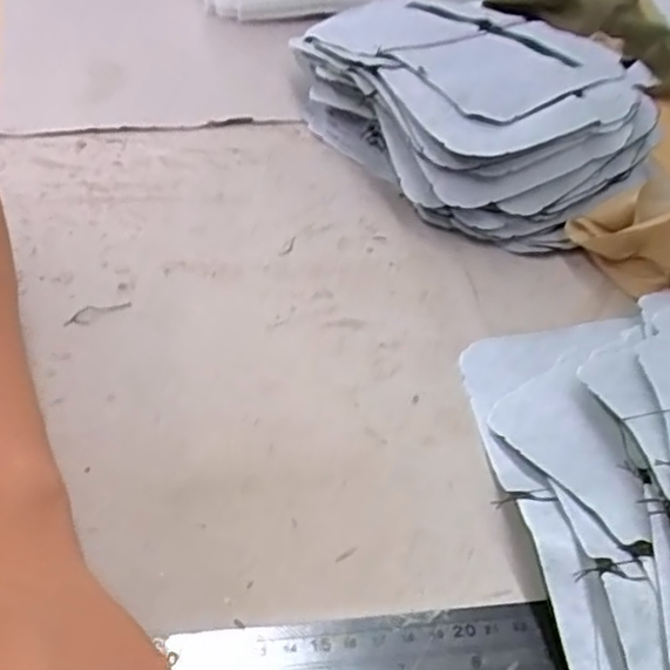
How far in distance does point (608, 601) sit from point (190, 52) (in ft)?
1.99

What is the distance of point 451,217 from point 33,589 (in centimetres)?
28.6

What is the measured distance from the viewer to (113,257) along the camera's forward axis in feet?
1.24

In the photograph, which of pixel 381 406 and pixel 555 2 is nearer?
pixel 381 406

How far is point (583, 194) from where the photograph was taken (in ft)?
1.34

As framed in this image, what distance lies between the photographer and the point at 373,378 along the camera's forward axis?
0.33 metres

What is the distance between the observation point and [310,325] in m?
0.36

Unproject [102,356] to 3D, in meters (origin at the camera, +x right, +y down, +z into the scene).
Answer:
(-0.105, 0.010, 0.331)

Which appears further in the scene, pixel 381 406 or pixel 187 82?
pixel 187 82

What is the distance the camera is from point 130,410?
0.31 m

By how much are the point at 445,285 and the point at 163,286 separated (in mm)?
147

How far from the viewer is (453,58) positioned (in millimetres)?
437

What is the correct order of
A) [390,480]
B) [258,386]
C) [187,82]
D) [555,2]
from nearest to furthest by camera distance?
[390,480]
[258,386]
[555,2]
[187,82]

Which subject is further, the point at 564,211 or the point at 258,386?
the point at 564,211

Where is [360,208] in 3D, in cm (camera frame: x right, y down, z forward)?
(1.5, -7.4, 42.5)

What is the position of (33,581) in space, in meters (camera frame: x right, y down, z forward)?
(-0.083, 0.068, 0.202)

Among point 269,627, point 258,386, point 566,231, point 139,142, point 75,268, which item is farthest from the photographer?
point 139,142

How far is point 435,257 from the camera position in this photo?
0.40 meters

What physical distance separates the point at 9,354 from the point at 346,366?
147 millimetres

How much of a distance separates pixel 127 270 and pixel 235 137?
147mm

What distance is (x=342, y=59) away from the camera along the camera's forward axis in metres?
0.45

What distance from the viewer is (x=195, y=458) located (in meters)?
0.30

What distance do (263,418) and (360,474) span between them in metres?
0.05
